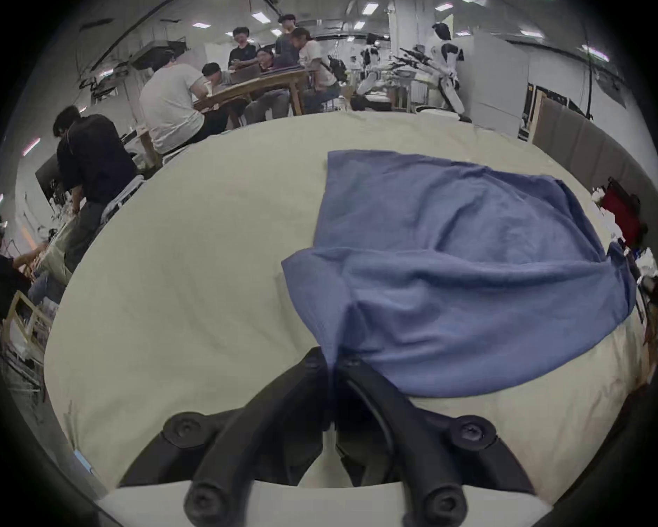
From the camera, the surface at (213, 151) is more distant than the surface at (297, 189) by 27.4 cm.
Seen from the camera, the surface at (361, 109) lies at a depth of 266.7 cm.
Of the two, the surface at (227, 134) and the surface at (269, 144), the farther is the surface at (227, 134).
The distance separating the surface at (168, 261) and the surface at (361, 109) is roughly 363.5 cm.
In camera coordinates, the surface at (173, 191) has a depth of 37.5 cm.
